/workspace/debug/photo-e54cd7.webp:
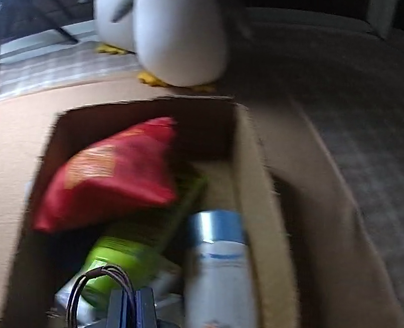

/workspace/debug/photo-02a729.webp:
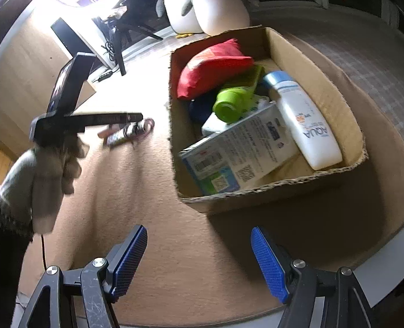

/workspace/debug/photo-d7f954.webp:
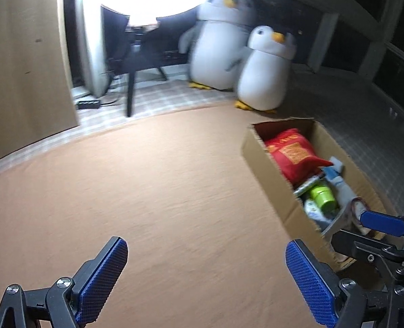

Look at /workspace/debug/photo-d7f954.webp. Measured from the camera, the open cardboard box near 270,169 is 29.2cm away.
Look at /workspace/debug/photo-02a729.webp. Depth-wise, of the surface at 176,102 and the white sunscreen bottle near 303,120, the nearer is the white sunscreen bottle near 303,120.
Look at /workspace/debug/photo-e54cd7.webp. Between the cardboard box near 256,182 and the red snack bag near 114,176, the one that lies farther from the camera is the cardboard box.
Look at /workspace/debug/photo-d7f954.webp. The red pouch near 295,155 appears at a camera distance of 28.5cm.
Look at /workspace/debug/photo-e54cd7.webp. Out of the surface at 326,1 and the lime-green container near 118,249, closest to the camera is the lime-green container near 118,249.
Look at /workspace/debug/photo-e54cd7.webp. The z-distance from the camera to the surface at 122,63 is 45.4cm.
